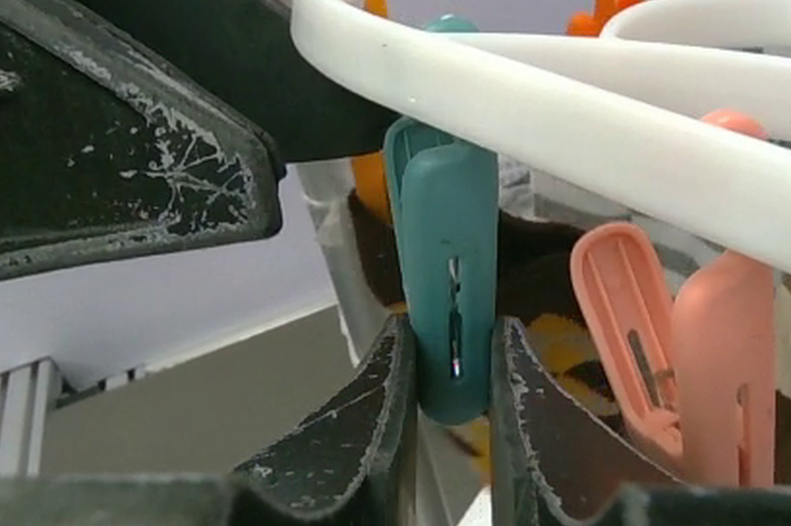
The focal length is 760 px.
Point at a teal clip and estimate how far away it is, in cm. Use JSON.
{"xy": [443, 176], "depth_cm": 11.5}
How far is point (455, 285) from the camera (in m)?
0.13
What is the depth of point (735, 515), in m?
0.03
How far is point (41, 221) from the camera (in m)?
0.10
